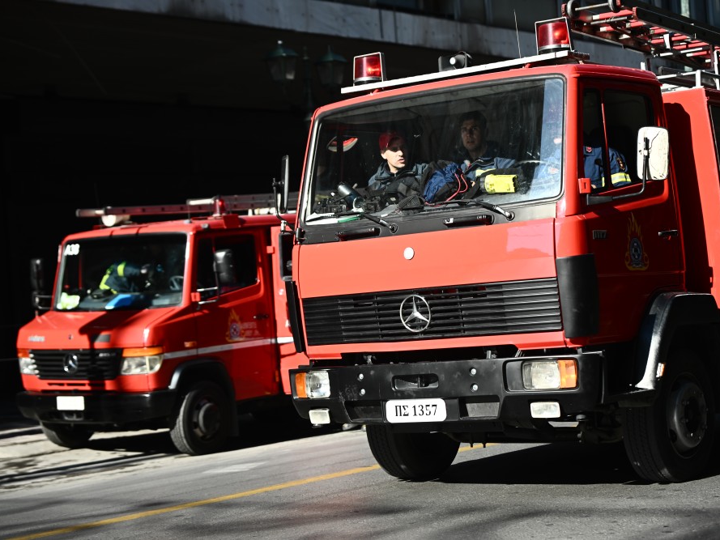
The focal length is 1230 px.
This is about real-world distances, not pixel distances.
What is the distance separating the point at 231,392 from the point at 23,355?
2.26m

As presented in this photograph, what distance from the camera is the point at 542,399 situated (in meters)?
7.15

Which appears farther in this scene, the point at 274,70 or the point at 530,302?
the point at 274,70

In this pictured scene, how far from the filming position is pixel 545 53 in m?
7.79

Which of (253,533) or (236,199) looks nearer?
(253,533)

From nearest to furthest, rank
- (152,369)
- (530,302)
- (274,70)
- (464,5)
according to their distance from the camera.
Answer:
(530,302)
(152,369)
(274,70)
(464,5)

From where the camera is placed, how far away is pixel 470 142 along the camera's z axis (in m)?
7.72

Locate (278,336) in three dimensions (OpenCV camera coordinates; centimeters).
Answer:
(-87, 71, 1312)

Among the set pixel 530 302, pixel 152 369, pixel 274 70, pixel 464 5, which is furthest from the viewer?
pixel 464 5

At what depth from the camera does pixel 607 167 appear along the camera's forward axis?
7.53 metres

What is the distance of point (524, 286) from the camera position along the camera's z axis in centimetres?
723

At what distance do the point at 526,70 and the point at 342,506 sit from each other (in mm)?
3035

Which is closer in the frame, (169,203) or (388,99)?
(388,99)

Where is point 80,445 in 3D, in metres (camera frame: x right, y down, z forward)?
(-3.13, 1.97, 13.78)

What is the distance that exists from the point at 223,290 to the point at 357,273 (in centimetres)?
494

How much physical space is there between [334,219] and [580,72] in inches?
72.9

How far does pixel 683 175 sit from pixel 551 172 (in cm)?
148

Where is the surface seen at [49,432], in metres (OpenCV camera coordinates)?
(-3.37, 1.77, 13.37)

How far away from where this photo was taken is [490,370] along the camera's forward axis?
7291 mm

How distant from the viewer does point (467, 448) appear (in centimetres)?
1055

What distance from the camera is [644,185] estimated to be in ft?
25.0

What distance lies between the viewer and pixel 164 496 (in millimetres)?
9317

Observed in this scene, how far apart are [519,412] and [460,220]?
1203 mm
